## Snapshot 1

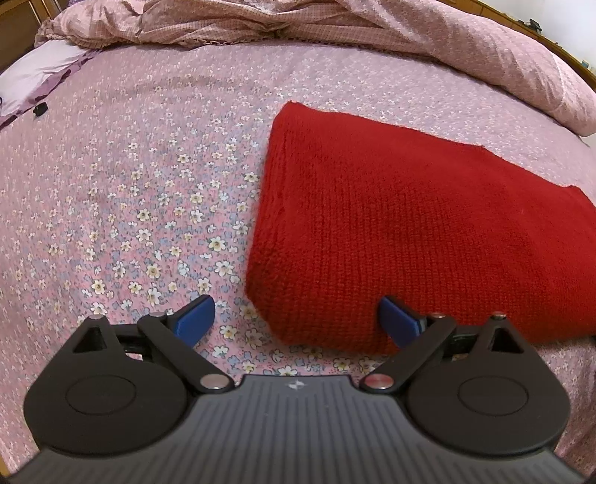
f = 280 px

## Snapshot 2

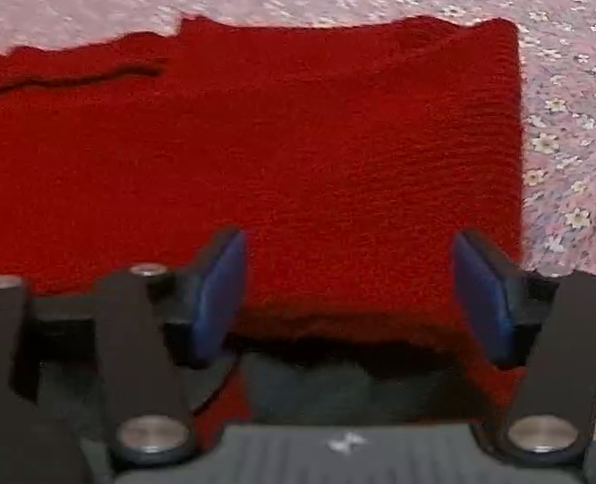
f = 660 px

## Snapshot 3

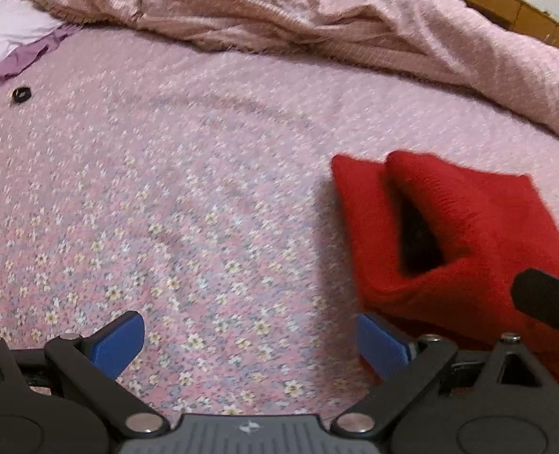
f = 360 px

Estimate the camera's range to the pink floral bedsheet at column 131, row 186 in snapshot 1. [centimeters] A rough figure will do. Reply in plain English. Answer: Seen from the camera, the pink floral bedsheet at column 131, row 186 in snapshot 1 lies at a depth of 21 centimetres.
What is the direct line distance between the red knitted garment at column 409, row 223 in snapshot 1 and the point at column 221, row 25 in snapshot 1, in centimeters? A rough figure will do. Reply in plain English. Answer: The red knitted garment at column 409, row 223 in snapshot 1 and the point at column 221, row 25 in snapshot 1 sit about 55 centimetres from each other.
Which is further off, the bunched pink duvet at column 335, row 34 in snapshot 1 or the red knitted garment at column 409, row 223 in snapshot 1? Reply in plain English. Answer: Seen from the camera, of the bunched pink duvet at column 335, row 34 in snapshot 1 and the red knitted garment at column 409, row 223 in snapshot 1 the further one is the bunched pink duvet.
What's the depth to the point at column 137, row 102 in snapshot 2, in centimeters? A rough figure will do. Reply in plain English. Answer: Along the camera's viewing axis, the point at column 137, row 102 in snapshot 2 is 30 centimetres out.
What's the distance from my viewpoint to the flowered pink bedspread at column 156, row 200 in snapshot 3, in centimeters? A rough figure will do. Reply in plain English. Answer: The flowered pink bedspread at column 156, row 200 in snapshot 3 lies at roughly 30 centimetres from the camera.
